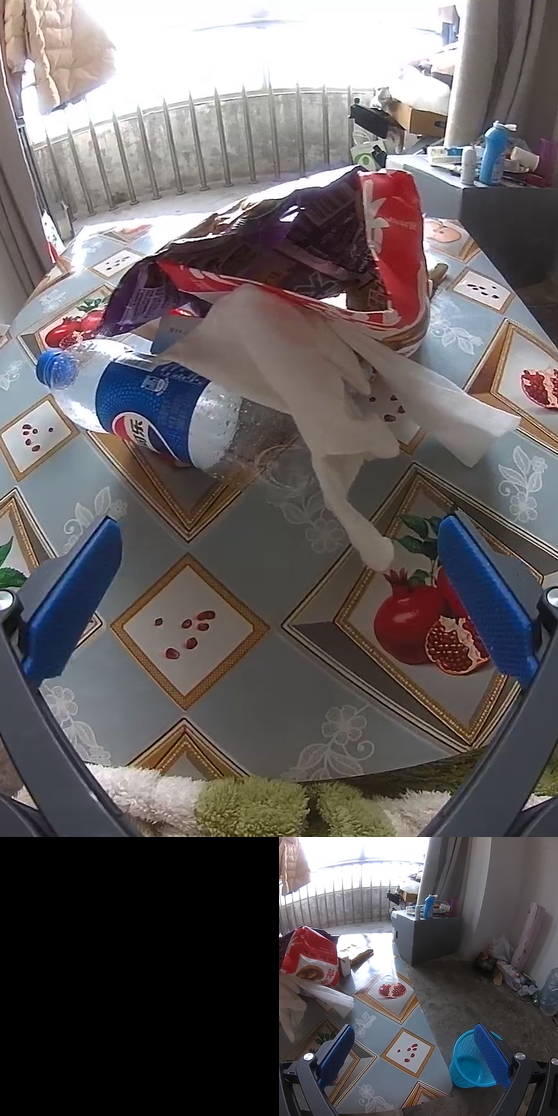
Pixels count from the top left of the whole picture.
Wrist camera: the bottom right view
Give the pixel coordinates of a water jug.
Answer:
[555,989]

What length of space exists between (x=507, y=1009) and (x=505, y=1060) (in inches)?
42.90

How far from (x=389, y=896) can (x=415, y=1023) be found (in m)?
1.871

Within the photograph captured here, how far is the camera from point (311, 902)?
5.402 ft

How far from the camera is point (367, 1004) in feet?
0.932

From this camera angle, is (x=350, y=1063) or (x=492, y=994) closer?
(x=350, y=1063)

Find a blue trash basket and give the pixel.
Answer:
(470,1066)

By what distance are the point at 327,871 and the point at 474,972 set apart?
2.401 metres

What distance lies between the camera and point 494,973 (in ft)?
4.038

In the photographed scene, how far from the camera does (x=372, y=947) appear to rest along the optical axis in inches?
18.72

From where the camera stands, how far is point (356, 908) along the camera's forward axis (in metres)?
2.027

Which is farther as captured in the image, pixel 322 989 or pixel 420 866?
pixel 420 866

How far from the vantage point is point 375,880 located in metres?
1.863

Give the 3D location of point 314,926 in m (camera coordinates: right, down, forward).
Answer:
(-1.695, -0.863, 1.886)

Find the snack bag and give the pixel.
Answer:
(311, 955)

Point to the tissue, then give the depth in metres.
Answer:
[294, 999], 0.183 metres

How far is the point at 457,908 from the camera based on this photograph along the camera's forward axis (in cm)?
132.3

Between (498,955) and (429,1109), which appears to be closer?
(429,1109)

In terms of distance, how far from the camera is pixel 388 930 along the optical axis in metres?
1.906

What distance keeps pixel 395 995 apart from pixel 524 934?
139.6cm

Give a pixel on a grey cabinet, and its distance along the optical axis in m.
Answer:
(427, 936), 1.166 m

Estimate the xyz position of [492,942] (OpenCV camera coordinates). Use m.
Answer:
(0.759, -0.355, 1.358)

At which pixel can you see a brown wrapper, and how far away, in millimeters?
[359, 953], 410 millimeters
